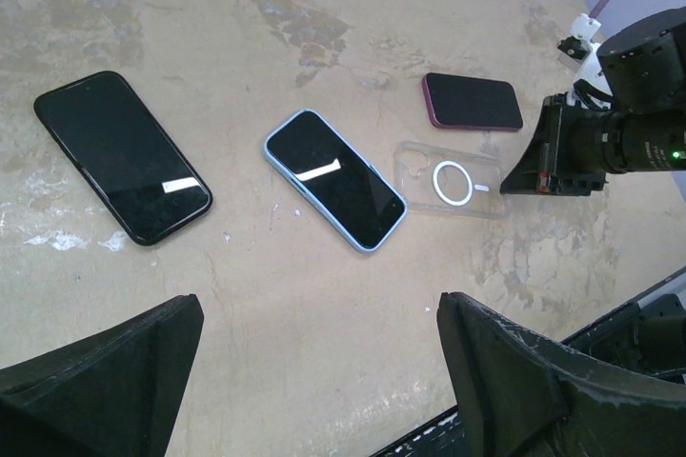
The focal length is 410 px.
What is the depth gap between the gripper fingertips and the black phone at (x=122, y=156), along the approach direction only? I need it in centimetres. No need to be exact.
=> About 19 centimetres
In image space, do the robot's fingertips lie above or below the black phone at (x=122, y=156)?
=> Below
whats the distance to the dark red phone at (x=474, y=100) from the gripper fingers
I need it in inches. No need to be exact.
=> About 18 inches
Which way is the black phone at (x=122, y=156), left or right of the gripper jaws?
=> Left
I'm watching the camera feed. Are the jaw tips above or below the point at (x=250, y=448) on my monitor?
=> Above
